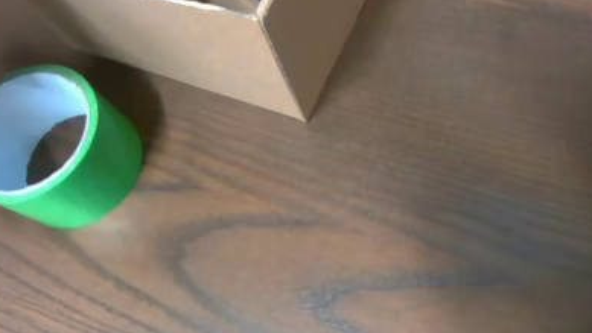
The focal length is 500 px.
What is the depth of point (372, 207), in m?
0.296
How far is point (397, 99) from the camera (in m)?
0.316
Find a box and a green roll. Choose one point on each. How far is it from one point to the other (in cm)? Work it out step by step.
Box: at (254, 57), depth ≈ 26.0 cm
Green roll: at (44, 95), depth ≈ 30.5 cm
Offset across the image ≈ 14.2 cm
Depth offset = 30.5 - 26.0 = 4.5 cm
Total distance = √(offset across the image² + depth offset²) = √(14.2² + 4.5²) = 14.9 cm
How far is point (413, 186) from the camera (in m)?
0.297
